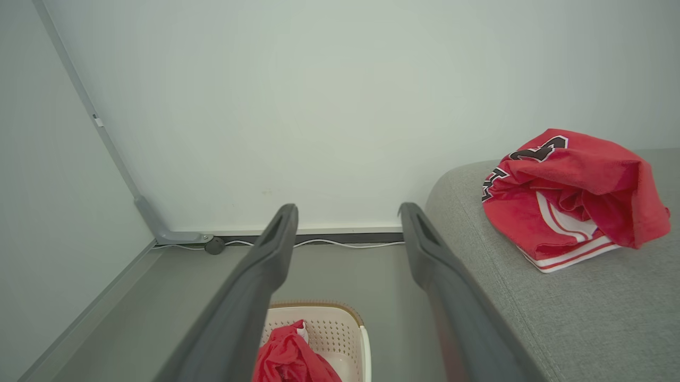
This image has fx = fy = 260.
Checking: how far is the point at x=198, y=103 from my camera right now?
0.617 m
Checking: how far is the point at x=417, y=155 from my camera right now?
0.634 m
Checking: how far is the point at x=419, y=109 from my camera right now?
0.580 m
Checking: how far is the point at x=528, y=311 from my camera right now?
0.243 m
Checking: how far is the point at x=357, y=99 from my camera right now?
0.582 m
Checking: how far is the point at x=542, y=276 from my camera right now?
0.260 m
